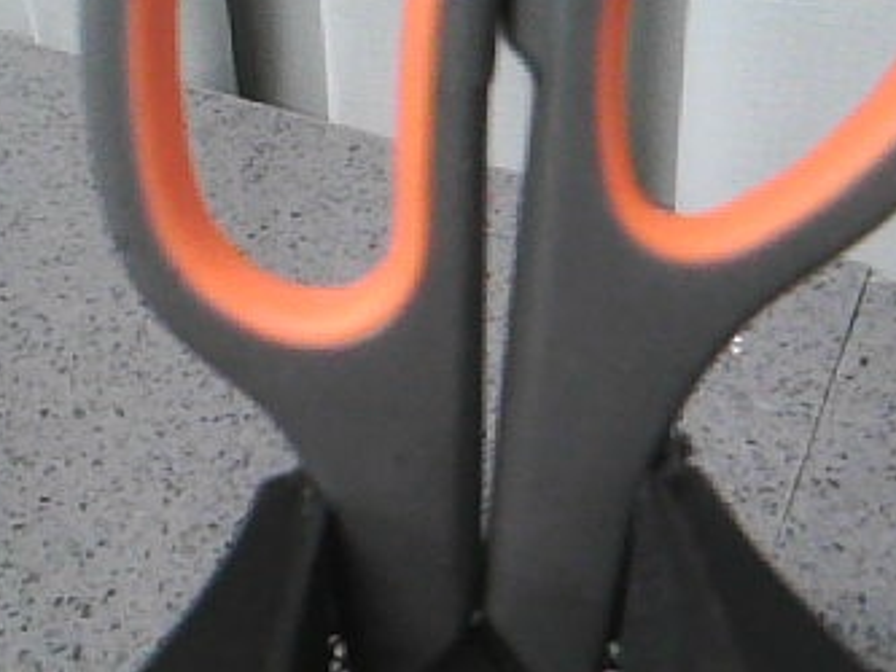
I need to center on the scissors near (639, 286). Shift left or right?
Right.
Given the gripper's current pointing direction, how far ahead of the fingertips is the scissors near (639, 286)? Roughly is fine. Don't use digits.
One centimetre.
